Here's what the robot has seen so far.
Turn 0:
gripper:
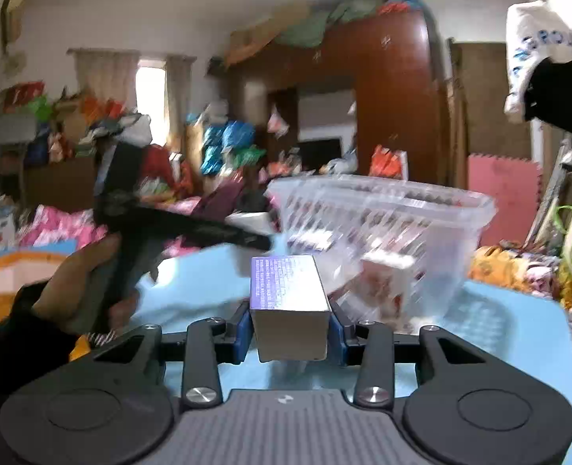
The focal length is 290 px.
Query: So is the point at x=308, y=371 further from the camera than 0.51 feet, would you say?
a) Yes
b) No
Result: a
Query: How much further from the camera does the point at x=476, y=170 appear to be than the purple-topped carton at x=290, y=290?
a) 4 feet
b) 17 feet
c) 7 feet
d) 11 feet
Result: c
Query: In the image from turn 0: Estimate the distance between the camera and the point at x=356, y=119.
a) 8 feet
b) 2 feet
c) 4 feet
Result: a
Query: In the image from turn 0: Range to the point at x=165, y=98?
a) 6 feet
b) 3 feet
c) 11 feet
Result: c
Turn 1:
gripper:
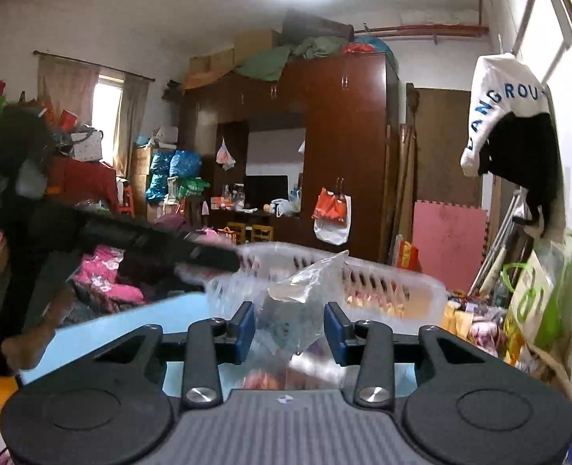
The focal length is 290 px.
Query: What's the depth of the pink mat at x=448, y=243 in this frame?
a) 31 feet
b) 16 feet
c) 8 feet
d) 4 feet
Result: c
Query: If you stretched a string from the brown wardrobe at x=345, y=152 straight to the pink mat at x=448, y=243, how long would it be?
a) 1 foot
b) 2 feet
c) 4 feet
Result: c
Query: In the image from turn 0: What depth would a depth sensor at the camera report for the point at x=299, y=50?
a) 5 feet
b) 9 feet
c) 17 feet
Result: b
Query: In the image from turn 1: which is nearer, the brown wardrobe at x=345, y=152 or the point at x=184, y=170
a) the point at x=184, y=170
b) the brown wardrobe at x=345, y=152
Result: b
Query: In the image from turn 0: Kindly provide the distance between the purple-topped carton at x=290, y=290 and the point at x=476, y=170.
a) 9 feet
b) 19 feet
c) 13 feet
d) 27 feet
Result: a
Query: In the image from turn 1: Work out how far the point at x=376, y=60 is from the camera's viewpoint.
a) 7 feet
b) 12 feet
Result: a
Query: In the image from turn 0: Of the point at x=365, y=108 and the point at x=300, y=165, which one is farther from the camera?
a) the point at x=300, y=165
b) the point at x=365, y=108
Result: a
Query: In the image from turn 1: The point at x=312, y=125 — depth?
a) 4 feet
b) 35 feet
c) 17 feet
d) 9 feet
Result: d
